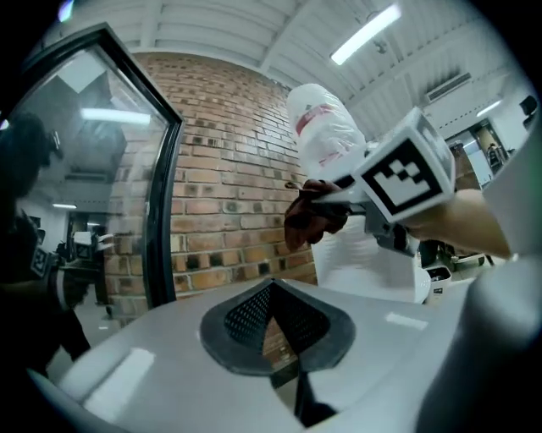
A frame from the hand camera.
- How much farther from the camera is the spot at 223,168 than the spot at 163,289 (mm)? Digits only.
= 305
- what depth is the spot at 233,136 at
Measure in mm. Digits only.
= 551
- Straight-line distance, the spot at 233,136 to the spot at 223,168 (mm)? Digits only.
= 208
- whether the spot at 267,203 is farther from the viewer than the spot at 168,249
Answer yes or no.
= Yes.
